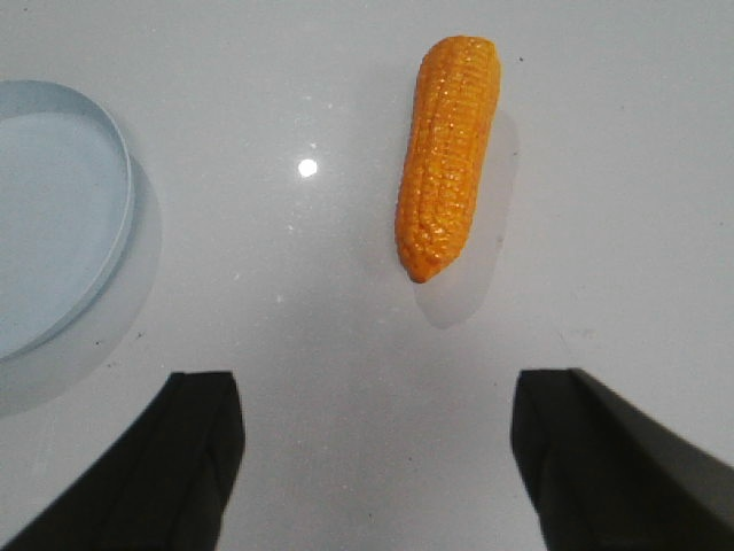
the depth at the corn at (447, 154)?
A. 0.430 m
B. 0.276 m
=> B
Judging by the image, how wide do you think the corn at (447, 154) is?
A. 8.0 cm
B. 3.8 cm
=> B
